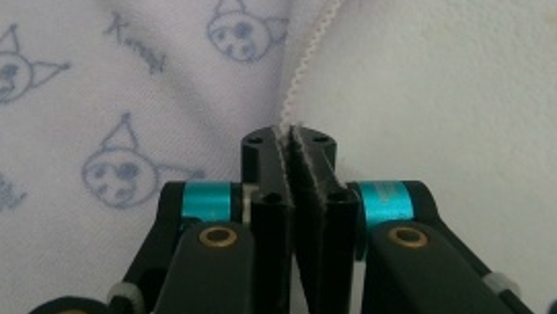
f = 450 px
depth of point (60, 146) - 12.3 cm
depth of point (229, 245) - 6.7 cm
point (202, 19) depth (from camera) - 14.1 cm
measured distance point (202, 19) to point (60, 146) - 5.9 cm
